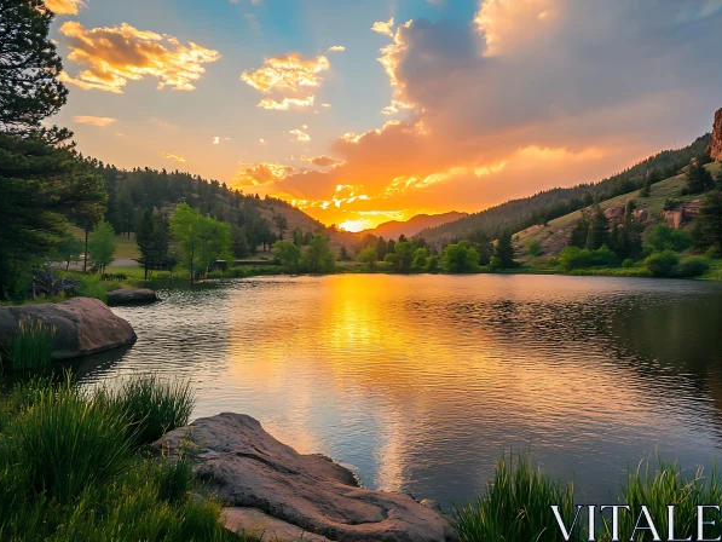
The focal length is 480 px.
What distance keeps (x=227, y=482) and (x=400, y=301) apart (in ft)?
162

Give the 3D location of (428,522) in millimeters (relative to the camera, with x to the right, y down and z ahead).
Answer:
(1206, 4409, 8416)

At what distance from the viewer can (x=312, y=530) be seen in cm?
746

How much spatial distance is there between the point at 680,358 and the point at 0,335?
108ft

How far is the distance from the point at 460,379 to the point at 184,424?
40.9ft

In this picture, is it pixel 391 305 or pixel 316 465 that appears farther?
pixel 391 305

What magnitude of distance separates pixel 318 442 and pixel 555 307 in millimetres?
40366

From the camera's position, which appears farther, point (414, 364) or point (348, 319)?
point (348, 319)

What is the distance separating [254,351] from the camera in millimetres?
27376

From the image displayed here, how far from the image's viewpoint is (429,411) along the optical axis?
16646mm

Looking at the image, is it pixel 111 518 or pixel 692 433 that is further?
pixel 692 433

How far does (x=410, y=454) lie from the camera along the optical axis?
517 inches

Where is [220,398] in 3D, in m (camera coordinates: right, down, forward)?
(-5.22, 4.80, 18.49)

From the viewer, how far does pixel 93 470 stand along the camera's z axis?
7.30m

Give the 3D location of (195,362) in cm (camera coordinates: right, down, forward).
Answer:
(-810, 452, 2435)

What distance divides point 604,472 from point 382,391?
30.6 feet

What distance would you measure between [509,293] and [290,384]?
174ft

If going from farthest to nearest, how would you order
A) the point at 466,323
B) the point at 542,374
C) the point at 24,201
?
the point at 466,323 > the point at 24,201 > the point at 542,374

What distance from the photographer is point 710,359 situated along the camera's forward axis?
23.7m

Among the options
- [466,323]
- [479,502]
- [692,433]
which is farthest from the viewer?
[466,323]

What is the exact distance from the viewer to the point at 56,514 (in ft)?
20.0

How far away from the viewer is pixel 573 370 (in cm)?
2222

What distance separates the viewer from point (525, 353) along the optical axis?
1029 inches
